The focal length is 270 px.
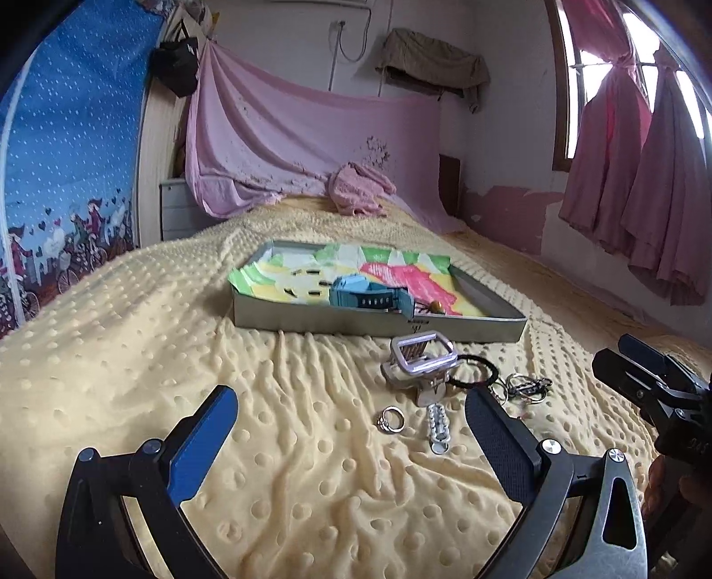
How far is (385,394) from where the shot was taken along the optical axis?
20.5 centimetres

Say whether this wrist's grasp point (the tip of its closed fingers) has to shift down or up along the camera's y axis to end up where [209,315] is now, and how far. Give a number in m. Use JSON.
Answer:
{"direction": "up", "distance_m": 0.030}

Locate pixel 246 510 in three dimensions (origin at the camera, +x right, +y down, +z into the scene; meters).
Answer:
(-0.054, 0.102, 0.105)

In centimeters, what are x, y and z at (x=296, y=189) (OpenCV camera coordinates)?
(-27.9, -61.2, 127.3)

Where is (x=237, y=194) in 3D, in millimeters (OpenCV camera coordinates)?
(-562, -571, 1185)

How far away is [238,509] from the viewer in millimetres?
104

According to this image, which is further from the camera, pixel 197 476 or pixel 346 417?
pixel 346 417

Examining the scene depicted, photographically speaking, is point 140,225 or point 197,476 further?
point 140,225

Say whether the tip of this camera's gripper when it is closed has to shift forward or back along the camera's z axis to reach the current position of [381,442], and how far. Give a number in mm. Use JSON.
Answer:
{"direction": "forward", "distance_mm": 37}

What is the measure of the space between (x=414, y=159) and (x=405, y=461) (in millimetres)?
1889

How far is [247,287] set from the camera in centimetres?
29.1

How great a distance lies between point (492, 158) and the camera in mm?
1404

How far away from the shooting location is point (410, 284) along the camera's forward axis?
44.2 cm

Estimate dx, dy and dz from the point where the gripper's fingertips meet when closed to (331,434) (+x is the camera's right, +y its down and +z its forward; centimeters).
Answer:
(-1.3, 4.5, 3.5)

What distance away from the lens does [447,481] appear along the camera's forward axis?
137 mm

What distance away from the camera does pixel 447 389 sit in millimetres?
223

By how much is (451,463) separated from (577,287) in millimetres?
1082

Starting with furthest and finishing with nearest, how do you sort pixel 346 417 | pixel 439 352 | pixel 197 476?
pixel 439 352
pixel 346 417
pixel 197 476

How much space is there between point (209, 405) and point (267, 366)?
0.12 m

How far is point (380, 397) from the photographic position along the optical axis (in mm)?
202

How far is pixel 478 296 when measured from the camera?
416 mm

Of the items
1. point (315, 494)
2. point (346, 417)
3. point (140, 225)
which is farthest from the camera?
point (140, 225)

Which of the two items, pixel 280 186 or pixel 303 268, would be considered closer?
pixel 303 268

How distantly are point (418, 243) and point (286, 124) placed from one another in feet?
4.09

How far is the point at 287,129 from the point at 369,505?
5.845 feet

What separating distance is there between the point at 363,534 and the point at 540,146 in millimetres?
1656

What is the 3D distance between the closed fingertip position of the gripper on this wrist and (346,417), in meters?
0.06
